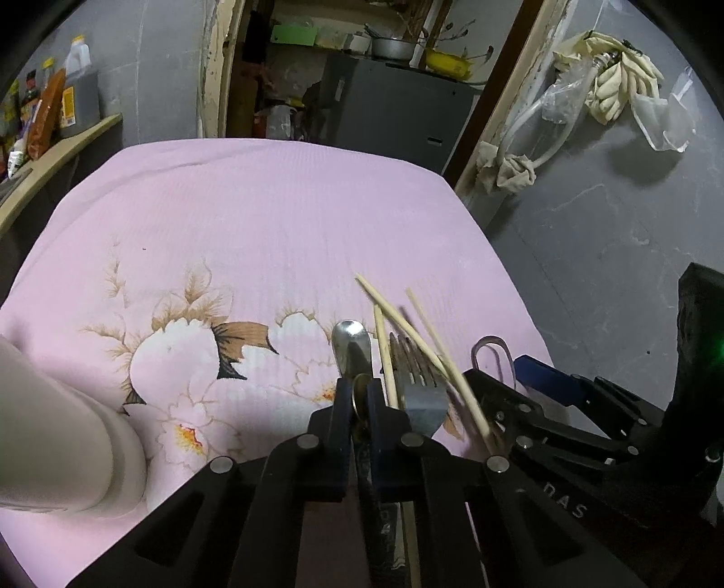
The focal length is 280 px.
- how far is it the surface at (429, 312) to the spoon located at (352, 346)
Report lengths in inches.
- 2.5 in
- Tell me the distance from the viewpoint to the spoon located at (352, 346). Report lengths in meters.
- 0.149 m
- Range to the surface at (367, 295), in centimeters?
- 17.6 cm
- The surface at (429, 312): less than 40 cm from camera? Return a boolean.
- true
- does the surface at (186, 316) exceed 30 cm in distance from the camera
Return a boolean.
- false
